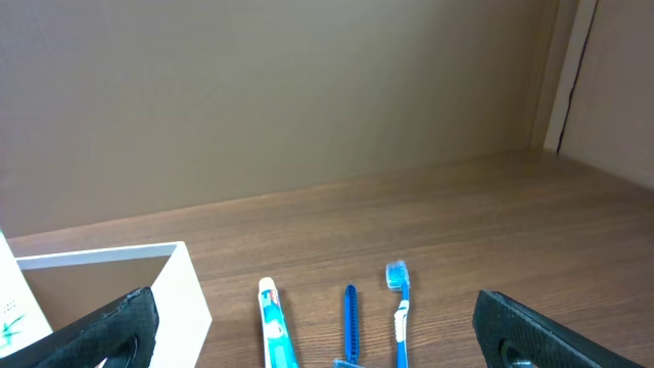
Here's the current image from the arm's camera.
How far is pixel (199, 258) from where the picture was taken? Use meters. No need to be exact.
0.46 meters
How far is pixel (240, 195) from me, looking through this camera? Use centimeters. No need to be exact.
62 centimeters
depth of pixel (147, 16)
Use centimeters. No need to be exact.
48 centimeters
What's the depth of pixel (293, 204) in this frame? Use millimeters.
577 millimeters
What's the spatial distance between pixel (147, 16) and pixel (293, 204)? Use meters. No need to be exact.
0.36 meters
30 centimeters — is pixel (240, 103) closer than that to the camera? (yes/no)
No
